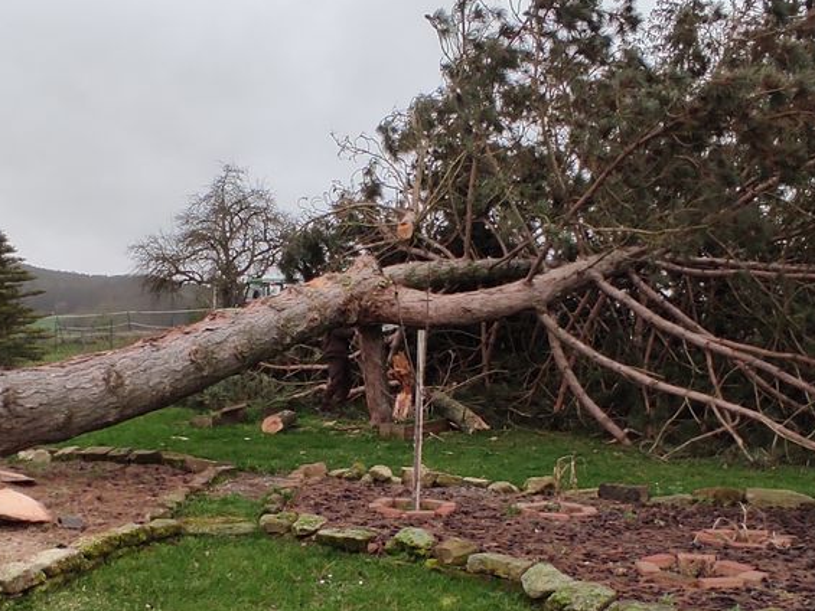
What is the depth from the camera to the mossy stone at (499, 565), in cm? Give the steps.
Edges: (467, 559), (526, 571)
Physical size parallel to the image plane ≈ 28.7 cm
Size in pixels = √((526 − 467)² + (571 − 559)²) = 60 px
Focal length ≈ 790 px
Depth = focal length × physical size ÷ size in pixels = 790 × 28.7 ÷ 60 = 377.9 cm
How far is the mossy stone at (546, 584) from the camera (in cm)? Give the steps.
Edges: (525, 595), (559, 570)
Physical size parallel to the image plane ≈ 19.1 cm
Size in pixels = √((559 − 525)² + (595 − 570)²) = 42 px
Depth = focal length × physical size ÷ size in pixels = 790 × 19.1 ÷ 42 = 359.3 cm
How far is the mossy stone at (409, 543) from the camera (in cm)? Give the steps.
Edges: (391, 537), (435, 545)
Physical size parallel to the image plane ≈ 23.3 cm
Size in pixels = √((435 − 391)² + (545 − 537)²) = 45 px
Depth = focal length × physical size ÷ size in pixels = 790 × 23.3 ÷ 45 = 409.0 cm
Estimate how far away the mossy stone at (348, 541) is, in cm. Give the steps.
Edges: (312, 538), (374, 539)
Physical size parallel to the image plane ≈ 33.5 cm
Size in pixels = √((374 − 312)² + (539 − 538)²) = 62 px
Depth = focal length × physical size ÷ size in pixels = 790 × 33.5 ÷ 62 = 426.9 cm
